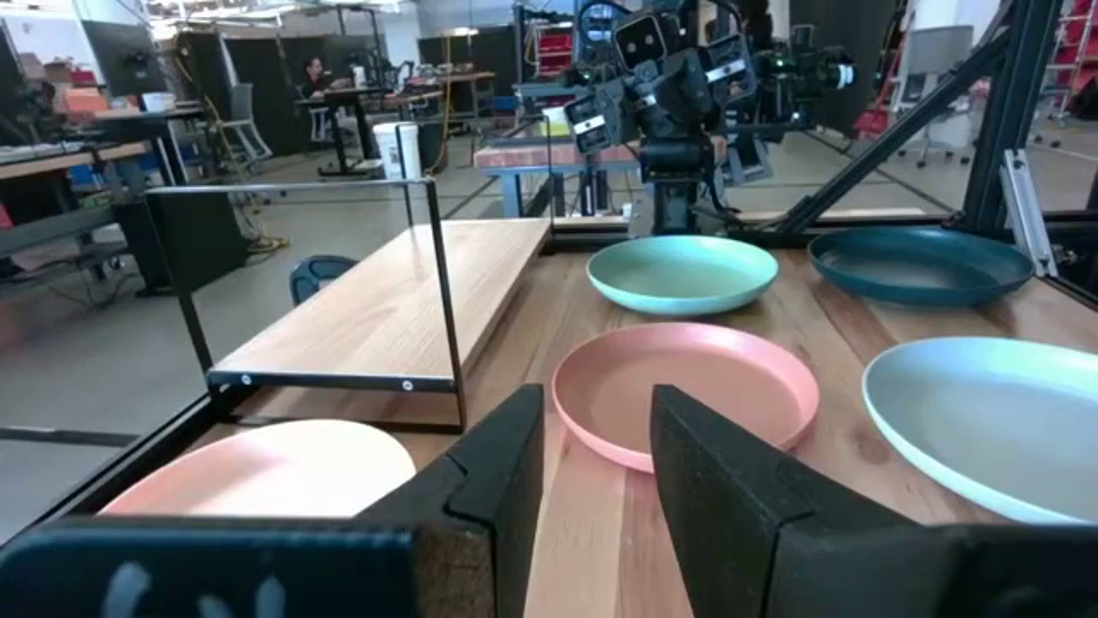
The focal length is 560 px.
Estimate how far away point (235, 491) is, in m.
0.358
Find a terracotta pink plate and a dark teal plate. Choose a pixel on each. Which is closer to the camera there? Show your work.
Terracotta pink plate: at (726, 366), depth ≈ 45.9 cm
Dark teal plate: at (923, 266), depth ≈ 61.0 cm
Compare the depths: 45.9 < 61.0
Closer: terracotta pink plate
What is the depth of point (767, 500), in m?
0.063
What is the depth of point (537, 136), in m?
2.004
